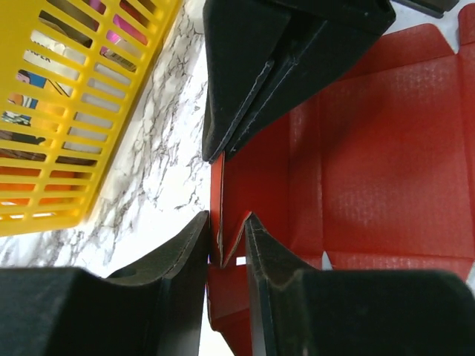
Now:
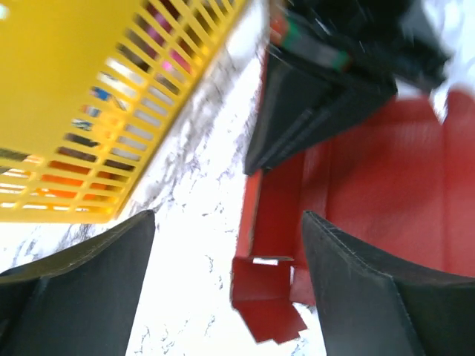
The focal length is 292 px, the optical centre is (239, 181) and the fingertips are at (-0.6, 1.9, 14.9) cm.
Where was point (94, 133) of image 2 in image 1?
[36, 127]
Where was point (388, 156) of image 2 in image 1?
[391, 107]
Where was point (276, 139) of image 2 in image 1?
[235, 112]
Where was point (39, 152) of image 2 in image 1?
out of view
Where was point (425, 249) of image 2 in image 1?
[448, 220]
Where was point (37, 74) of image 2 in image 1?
out of view
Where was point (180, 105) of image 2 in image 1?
[140, 84]
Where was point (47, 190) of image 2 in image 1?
out of view
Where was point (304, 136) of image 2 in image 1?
[268, 101]
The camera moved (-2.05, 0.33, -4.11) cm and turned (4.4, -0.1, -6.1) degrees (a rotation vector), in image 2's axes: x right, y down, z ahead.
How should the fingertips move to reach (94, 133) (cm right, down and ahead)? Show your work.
Match in image 1: (36, 127)
Lens distortion: small
Corrected for the turn = (36, 127) rotated by (-4.4, 0.1, 6.1) degrees = (45, 129)
Shift in x = 45 - 94 = -49 px
Pixels from centre = 45 - 239 = -194 px
Depth = (focal length · move right - pixels from centre · move ahead) / shift = (292 · (-2.05) - (-194) · (-4.11)) / (-49) = (-598.6 - 797.34) / (-49) = -1395.94 / (-49) = 28.5 cm
Right of the camera = (x - centre x) · depth / focal length = (94 - 239) · 28.5 / 292 = -14.2 cm
Down from the camera = (y - centre y) · depth / focal length = (133 - 181) · 28.5 / 292 = -4.7 cm
From the fingertips = (right, down, depth) - fingertips = (-14.2, -4.7, 28.5) - (-0.6, 1.9, 14.9) = (-13.6, -6.6, 13.6) cm
Is that point where the fingertips would close? no
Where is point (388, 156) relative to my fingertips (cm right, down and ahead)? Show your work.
Match in image 1: (391, 107)
Lens distortion: small
Corrected for the turn = (391, 107) rotated by (-4.4, 0.1, 6.1) degrees = (395, 147)
Shift in y = 147 - 156 = -9 px, too small to triangulate
Depth by eye ≈ 22.5 cm
Right of the camera = (x - centre x) · depth / focal length = (388 - 239) · 22.5 / 292 = 11.5 cm
Down from the camera = (y - centre y) · depth / focal length = (156 - 181) · 22.5 / 292 = -1.9 cm
From the fingertips = (right, down, depth) - fingertips = (11.5, -1.9, 22.5) - (-0.6, 1.9, 14.9) = (12.1, -3.8, 7.6) cm
Is that point where the fingertips would close? no
